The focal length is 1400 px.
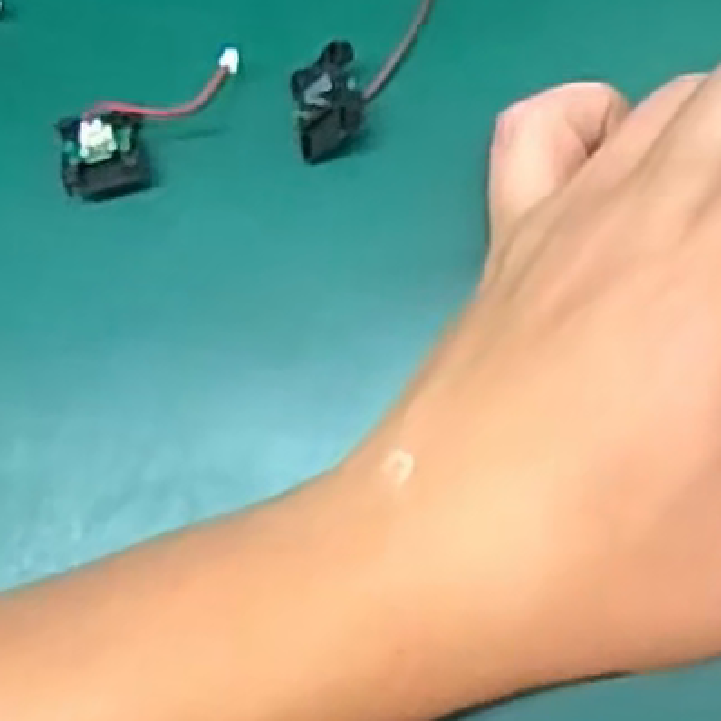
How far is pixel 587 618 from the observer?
27.0 centimetres

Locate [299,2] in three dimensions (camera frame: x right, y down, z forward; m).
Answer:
(-0.015, -0.088, 0.342)

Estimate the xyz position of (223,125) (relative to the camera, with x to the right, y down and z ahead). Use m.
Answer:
(-0.034, -0.059, 0.348)

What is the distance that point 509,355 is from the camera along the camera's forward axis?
0.278 m

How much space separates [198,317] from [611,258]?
11.5 centimetres

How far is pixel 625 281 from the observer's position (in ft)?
0.879

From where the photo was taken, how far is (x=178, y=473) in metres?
0.334

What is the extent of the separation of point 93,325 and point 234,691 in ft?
0.380

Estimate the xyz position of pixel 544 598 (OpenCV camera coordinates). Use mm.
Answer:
(35, 45, 266)

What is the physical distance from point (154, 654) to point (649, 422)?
0.105m

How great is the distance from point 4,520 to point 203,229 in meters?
0.087

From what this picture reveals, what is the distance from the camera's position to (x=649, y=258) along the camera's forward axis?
267 millimetres

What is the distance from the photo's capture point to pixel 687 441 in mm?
259

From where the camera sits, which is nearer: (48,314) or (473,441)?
(473,441)

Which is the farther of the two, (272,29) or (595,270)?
(272,29)

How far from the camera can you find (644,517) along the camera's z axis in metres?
0.263

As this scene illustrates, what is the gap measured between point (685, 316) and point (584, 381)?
0.022 metres

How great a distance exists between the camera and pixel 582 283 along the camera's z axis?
274mm

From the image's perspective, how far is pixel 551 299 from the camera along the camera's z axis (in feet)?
0.911

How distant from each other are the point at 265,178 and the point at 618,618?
142 millimetres

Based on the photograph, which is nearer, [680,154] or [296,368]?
[680,154]
